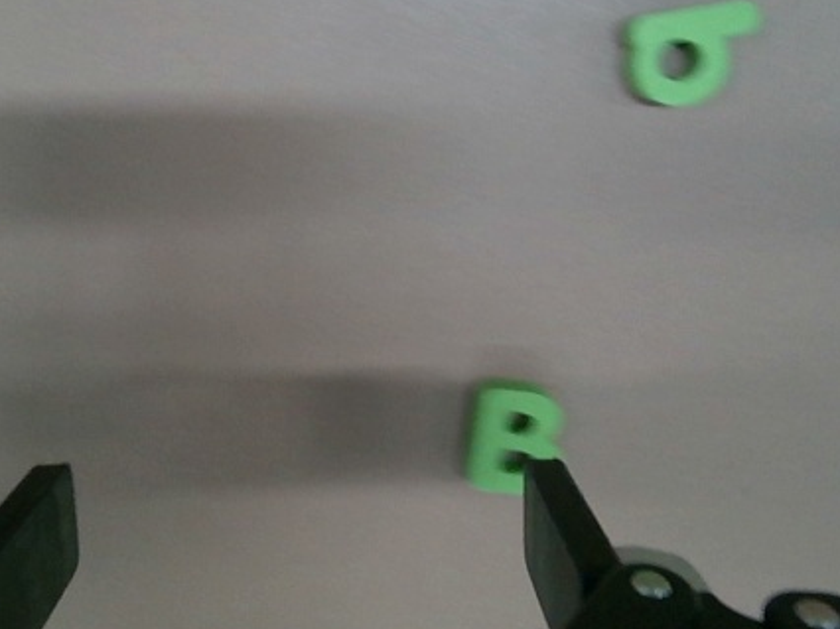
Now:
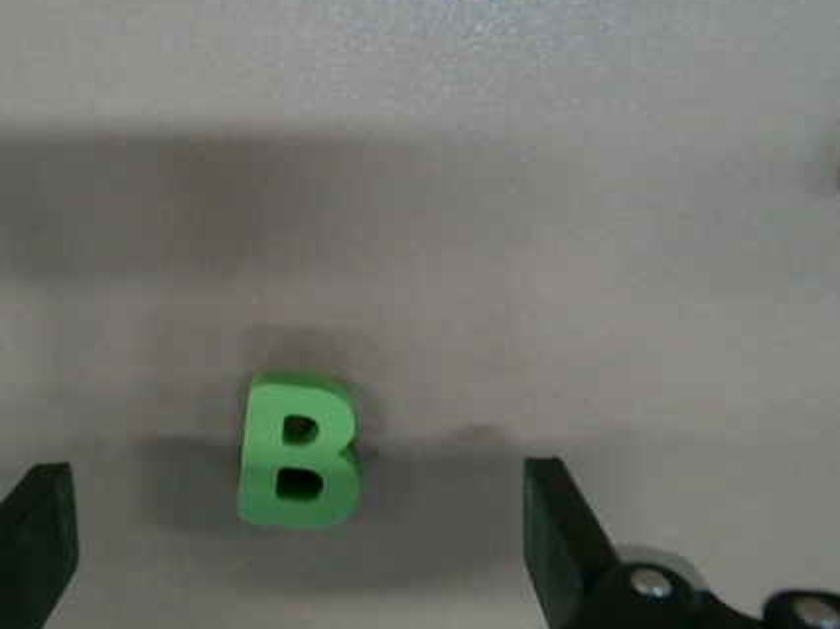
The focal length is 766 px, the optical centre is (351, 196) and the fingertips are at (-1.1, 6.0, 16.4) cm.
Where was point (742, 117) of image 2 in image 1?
out of view
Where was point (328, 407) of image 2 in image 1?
[544, 408]
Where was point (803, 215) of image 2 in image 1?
out of view
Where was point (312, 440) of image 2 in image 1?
[530, 431]
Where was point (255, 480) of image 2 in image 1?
[484, 457]
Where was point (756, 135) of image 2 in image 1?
out of view
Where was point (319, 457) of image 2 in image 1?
[535, 444]
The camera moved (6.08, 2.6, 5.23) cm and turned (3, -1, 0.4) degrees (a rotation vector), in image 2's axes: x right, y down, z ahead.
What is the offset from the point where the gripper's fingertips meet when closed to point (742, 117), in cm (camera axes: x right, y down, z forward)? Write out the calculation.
Match in image 1: out of view, so can't triangulate
Depth by eye ~ 15.7 cm
Right of the camera = (x - centre x) * depth / focal length = (742 - 351) * 15.7 / 766 = 8.0 cm
Down from the camera = (y - centre y) * depth / focal length = (117 - 196) * 15.7 / 766 = -1.6 cm
Offset = (right, down, depth) - fingertips = (8.0, -1.6, 15.7) - (-1.1, 6.0, 16.4) = (9.1, -7.6, -0.7) cm
If I closed now, would that point be between the fingertips? no
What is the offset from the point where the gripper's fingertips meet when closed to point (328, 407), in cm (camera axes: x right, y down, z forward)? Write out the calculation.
Match in image 1: (544, 408)
Lens distortion: small
With the camera's turn undone = (544, 408) rotated by (-3, 1, -0.4) degrees = (563, 452)
Parallax in x = 563 - 328 = 235 px
Pixels from centre = 563 - 351 = 212 px
Depth = (focal length * move right - pixels from centre * move ahead) / parallax = (766 * 6.08 - 212 * 5.23) / 235 = (4657.28 - 1108.76) / 235 = 3548.52 / 235 = 15.1 cm
Right of the camera = (x - centre x) * depth / focal length = (328 - 351) * 15.1 / 766 = -0.5 cm
Down from the camera = (y - centre y) * depth / focal length = (407 - 196) * 15.1 / 766 = 4.2 cm
Offset = (right, down, depth) - fingertips = (-0.5, 4.2, 15.1) - (-1.1, 6.0, 16.4) = (0.6, -1.8, -1.3) cm
If I closed now, would that point be between the fingertips? no
